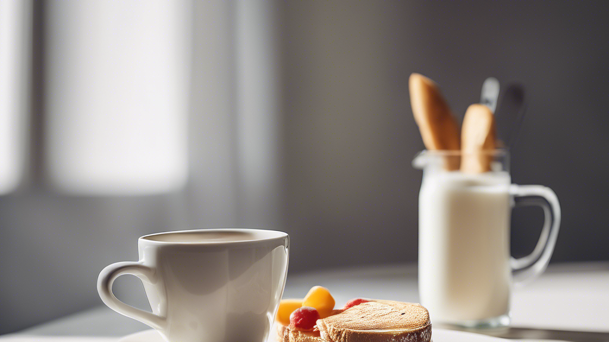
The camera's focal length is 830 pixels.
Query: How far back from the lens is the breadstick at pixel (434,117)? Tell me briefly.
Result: About 60.3 cm.
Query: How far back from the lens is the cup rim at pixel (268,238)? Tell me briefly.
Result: About 47.3 cm.
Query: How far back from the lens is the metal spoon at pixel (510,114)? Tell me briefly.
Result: About 66.2 cm.
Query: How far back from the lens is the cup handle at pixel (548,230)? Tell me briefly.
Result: About 64.8 cm.
